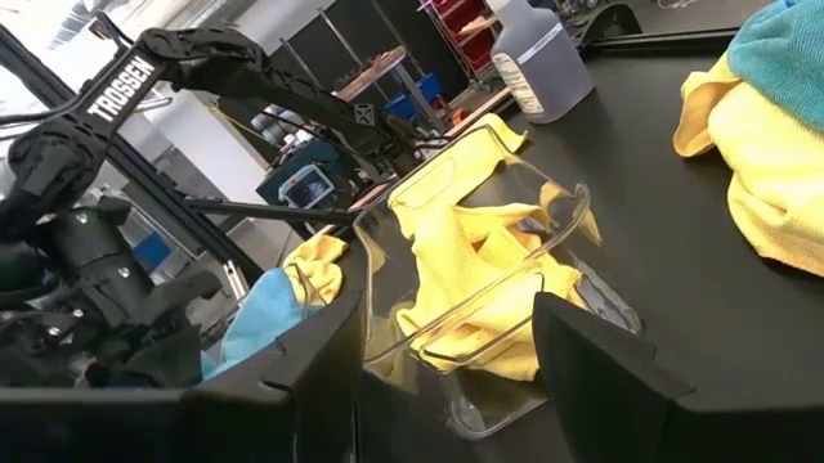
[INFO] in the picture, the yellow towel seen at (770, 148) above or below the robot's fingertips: above
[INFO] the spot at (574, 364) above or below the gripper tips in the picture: below
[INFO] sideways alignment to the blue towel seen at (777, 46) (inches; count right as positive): 9.6
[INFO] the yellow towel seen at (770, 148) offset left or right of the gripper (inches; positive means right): 8.6
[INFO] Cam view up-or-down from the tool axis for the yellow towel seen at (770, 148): up
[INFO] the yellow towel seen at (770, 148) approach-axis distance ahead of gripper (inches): 6.8
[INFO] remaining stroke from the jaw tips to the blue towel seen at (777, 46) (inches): 8.7
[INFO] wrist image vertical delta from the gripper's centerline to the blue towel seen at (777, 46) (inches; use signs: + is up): 3.1
